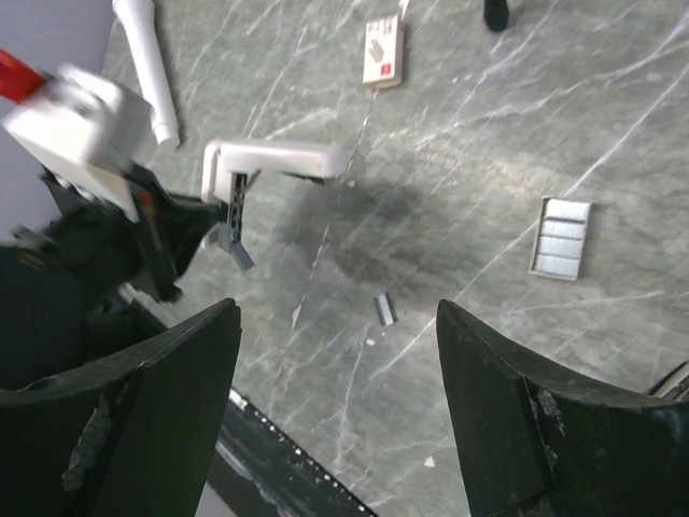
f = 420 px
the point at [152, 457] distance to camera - 85 millimeters
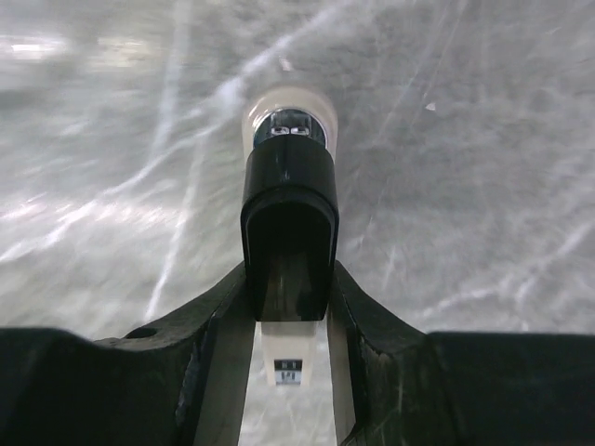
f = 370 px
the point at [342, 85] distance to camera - 179 millimeters
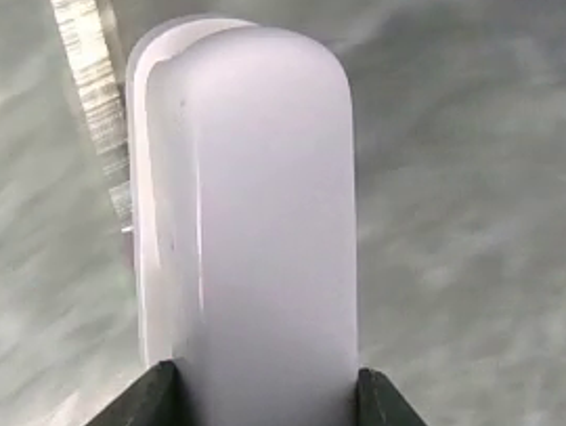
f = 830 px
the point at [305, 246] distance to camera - 127 millimeters
